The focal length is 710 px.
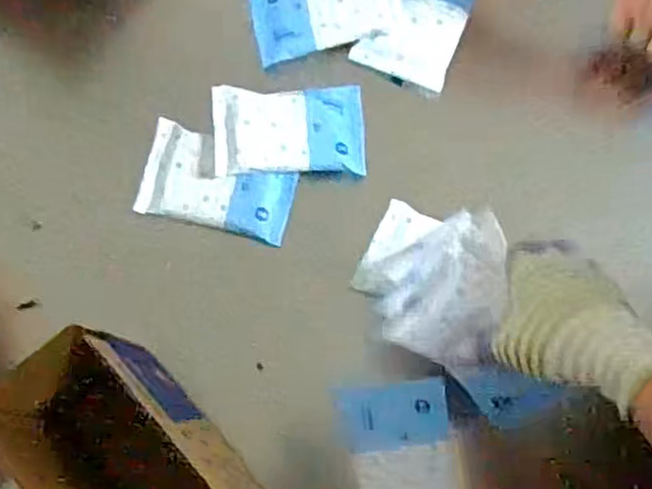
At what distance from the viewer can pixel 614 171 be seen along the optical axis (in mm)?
841

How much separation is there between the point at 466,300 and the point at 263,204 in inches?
9.22

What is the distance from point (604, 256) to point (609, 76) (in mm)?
206

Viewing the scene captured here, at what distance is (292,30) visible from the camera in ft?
2.320

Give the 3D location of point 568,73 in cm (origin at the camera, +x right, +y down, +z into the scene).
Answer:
(27.0, -18.8, 85.2)

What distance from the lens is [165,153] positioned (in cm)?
66.5

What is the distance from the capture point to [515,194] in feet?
3.044

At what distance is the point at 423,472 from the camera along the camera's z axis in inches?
23.60

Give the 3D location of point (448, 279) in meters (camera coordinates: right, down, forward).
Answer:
(0.082, 0.025, 0.493)

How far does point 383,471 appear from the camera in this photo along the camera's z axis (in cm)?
58.8

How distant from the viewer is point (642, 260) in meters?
0.830

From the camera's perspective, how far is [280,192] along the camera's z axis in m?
0.656

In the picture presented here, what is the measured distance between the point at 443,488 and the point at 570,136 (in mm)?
463

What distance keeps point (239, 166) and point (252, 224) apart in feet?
0.175

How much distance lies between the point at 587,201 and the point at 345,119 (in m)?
0.347

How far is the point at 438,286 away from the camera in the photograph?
19.62 inches

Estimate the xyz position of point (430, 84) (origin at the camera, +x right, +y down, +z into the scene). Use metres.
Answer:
(0.097, -0.148, 0.708)
